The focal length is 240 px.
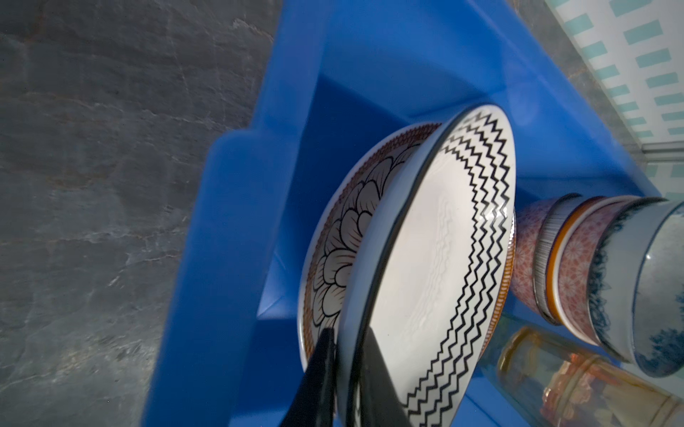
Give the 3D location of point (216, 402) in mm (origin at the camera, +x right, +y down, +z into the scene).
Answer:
(-33, 46, 60)

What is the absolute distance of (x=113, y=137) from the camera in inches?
4.64

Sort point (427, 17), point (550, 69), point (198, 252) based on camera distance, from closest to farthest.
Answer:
point (198, 252) → point (427, 17) → point (550, 69)

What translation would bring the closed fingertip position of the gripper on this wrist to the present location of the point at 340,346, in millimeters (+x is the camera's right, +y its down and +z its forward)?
(-1, -9, -17)

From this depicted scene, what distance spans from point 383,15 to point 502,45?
1.92 inches

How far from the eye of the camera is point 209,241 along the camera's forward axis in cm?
5.5

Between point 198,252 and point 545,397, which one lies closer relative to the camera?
point 198,252

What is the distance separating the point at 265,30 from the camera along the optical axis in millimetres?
143

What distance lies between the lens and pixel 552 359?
0.202m

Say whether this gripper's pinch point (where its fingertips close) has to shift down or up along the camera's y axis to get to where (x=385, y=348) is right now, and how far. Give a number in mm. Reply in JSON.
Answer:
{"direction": "down", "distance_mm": 30}

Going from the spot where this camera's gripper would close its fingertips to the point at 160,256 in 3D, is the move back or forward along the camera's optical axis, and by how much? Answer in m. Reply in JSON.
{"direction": "forward", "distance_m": 0.038}

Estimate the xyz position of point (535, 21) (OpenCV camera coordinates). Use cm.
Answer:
(21.0, -19.1, 26.5)

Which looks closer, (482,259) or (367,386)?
(367,386)

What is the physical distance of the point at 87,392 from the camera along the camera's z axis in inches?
4.92

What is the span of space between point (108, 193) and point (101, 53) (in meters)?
0.062

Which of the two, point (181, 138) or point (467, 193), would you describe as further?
point (467, 193)

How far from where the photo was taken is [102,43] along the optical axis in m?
0.112

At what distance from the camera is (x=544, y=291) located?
0.626ft

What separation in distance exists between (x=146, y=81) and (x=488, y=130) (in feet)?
0.598

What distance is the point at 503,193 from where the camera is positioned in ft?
0.554

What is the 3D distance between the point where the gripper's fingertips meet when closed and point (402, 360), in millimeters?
89

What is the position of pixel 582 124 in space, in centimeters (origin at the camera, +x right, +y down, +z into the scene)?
(13.3, -4.3, 13.4)

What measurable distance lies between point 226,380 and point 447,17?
0.127 metres

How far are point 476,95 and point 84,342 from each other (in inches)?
9.29

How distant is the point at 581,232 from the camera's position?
0.582 ft

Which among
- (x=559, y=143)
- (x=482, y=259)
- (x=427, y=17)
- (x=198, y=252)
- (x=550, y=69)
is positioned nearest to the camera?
(x=198, y=252)

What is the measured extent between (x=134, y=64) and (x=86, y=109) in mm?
30
